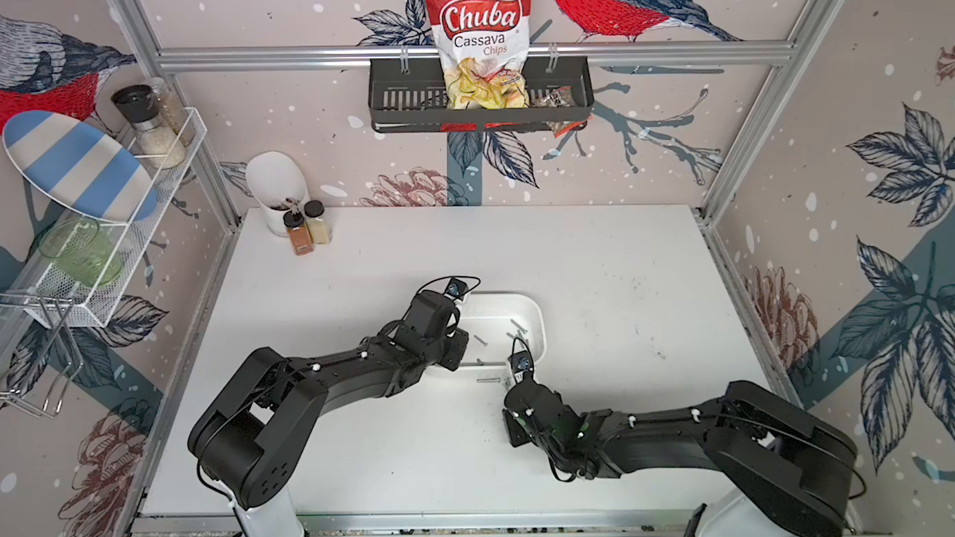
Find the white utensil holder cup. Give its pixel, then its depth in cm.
(275, 180), 112.9 cm
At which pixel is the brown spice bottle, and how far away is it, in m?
(302, 241), 1.129 m
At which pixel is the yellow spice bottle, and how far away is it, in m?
(316, 220), 1.122 m
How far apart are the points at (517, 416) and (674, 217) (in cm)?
76.5
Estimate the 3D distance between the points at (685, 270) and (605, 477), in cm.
63.4
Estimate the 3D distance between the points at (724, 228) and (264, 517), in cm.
119.9
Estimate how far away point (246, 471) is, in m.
0.464
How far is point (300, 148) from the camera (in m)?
1.139
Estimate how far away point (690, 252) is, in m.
1.169
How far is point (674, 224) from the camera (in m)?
1.216
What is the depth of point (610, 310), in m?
1.061
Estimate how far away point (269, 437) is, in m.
0.474
